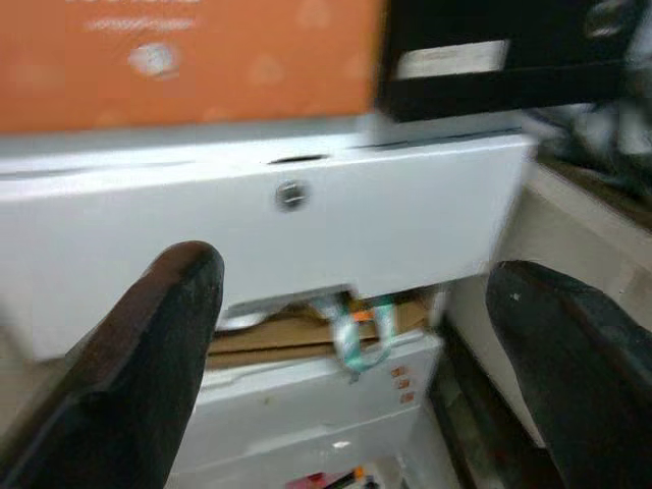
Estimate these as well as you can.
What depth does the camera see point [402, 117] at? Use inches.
About 10.8 in from the camera.
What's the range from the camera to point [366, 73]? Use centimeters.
About 26.7 cm from the camera.
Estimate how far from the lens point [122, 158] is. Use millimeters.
It's about 265 mm away.
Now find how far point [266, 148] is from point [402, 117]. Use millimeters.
It comes to 94 mm.
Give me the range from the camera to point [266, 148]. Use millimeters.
It's roughly 288 mm from the lens.
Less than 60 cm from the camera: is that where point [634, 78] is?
yep
